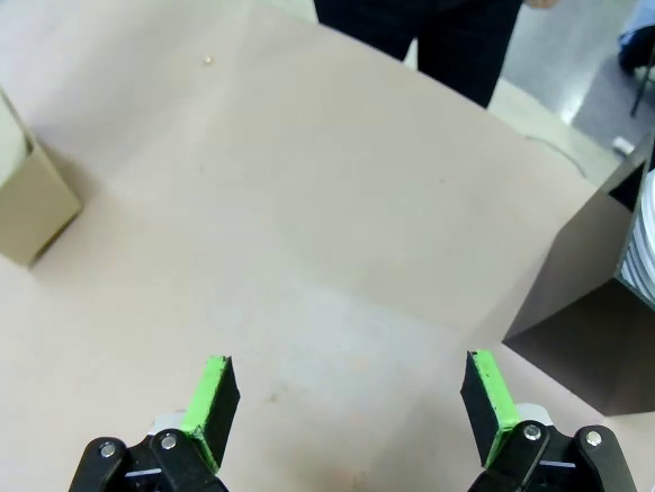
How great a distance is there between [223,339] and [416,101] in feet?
0.850

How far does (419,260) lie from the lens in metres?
0.292

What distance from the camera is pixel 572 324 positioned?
18.6cm

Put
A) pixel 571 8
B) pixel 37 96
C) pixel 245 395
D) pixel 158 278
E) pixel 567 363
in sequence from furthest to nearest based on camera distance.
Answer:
1. pixel 571 8
2. pixel 37 96
3. pixel 158 278
4. pixel 245 395
5. pixel 567 363

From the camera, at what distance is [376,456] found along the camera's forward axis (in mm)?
240

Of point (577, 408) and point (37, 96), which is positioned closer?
point (577, 408)

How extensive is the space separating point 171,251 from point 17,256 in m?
0.140

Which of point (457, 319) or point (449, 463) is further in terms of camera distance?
point (457, 319)

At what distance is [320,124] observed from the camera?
1.125 ft

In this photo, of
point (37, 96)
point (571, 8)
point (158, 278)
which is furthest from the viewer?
point (571, 8)

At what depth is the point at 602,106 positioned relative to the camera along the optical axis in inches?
61.64

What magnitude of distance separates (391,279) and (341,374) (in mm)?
75

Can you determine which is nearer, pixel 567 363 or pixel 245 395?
pixel 567 363

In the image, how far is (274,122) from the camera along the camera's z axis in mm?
346

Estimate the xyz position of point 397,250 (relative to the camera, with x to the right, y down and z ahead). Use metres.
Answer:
(0.051, 0.003, 0.296)

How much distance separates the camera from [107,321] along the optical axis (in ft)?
0.919

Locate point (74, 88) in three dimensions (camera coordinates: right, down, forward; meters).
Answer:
(-0.289, -0.183, 0.386)

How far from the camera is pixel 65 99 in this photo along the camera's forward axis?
14.94 inches

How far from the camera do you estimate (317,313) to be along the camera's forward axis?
27.9 cm

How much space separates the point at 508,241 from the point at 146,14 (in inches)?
19.25

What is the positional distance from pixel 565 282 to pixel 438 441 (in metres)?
0.130

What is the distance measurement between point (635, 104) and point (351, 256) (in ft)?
7.087

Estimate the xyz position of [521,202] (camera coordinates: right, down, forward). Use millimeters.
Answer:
(158, -37, 310)
